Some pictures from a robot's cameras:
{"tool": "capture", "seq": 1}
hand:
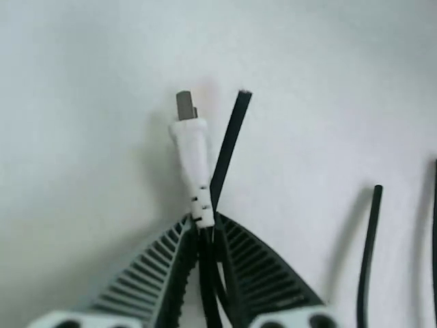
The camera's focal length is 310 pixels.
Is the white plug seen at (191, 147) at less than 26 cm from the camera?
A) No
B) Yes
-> B
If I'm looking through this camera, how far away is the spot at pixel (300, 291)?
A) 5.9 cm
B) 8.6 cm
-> B
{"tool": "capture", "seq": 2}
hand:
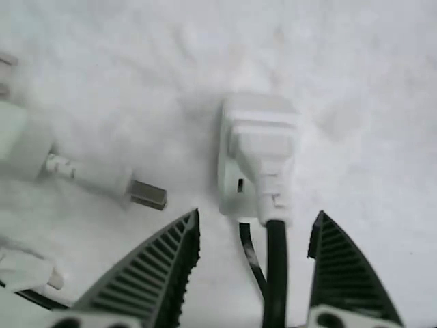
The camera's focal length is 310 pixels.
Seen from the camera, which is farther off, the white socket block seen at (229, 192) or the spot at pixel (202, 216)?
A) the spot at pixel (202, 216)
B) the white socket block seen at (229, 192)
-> A
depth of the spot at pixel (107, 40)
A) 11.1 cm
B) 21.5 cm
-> A
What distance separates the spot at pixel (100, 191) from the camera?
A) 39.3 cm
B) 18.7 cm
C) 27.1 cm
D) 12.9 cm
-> D
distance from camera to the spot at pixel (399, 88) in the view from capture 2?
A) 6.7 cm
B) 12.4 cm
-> B
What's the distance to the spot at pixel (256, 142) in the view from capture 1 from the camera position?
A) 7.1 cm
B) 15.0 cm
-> B
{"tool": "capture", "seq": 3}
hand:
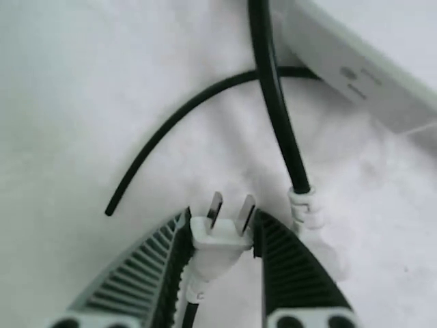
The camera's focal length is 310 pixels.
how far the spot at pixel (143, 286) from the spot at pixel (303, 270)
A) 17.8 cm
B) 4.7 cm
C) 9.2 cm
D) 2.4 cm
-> B
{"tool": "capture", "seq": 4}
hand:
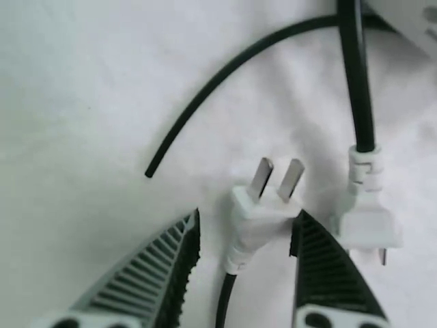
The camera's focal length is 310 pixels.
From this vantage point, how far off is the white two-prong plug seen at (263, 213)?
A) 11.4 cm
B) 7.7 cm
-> A
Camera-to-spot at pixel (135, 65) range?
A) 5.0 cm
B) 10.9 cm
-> B
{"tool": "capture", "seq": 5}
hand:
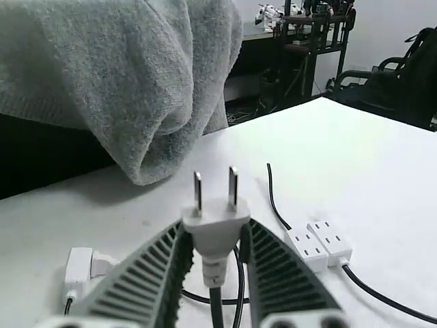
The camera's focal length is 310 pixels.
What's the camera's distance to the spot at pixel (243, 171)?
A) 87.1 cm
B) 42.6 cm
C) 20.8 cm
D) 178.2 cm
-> B
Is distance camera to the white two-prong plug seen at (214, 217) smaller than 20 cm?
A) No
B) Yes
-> B
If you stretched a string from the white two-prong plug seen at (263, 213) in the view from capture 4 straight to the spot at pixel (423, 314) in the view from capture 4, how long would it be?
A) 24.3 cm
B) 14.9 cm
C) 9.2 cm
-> C
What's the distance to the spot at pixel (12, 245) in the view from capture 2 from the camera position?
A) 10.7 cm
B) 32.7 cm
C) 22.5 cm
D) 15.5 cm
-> D
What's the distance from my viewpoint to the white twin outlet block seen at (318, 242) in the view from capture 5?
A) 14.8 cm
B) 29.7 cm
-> B
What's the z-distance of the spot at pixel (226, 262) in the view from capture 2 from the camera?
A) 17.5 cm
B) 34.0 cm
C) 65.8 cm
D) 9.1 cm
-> A
